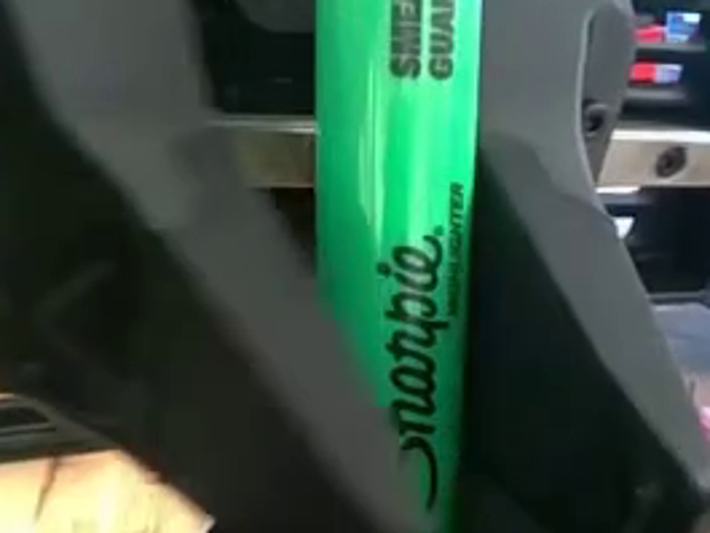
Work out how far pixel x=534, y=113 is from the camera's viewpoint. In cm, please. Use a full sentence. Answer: From the viewpoint of this photo, pixel x=534, y=113 is 10.6 cm away.
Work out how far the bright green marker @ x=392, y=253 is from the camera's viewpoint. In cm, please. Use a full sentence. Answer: From the viewpoint of this photo, the bright green marker @ x=392, y=253 is 8.5 cm away.
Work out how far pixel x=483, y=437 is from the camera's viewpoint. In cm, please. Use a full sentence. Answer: From the viewpoint of this photo, pixel x=483, y=437 is 9.1 cm away.
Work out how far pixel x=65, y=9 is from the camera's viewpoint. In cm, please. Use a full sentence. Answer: From the viewpoint of this photo, pixel x=65, y=9 is 9.1 cm away.
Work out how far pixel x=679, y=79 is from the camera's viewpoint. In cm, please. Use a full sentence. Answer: From the viewpoint of this photo, pixel x=679, y=79 is 16.3 cm away.
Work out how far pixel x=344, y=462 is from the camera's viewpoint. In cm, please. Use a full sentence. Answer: From the viewpoint of this photo, pixel x=344, y=462 is 6.3 cm away.
